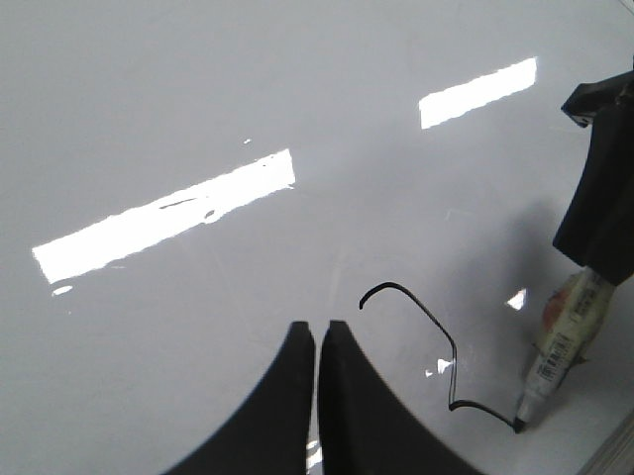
does the camera sit more than 1000 millimetres from pixel <516, 27>
Return a boolean. False
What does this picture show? It shows a grey surface with bright glare, a thin black strand, dark shapes at the bottom and right edges, and a pale and orange item on the right.
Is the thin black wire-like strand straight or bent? The thin black strand is bent.
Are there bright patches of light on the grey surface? Yes, there are bright white patches of light on the grey surface.
between pixel <277, 106> and pixel <4, 339> which is further from camera
Reply in plain English. Of pixel <277, 106> and pixel <4, 339>, the more distant from the viewpoint is pixel <277, 106>.
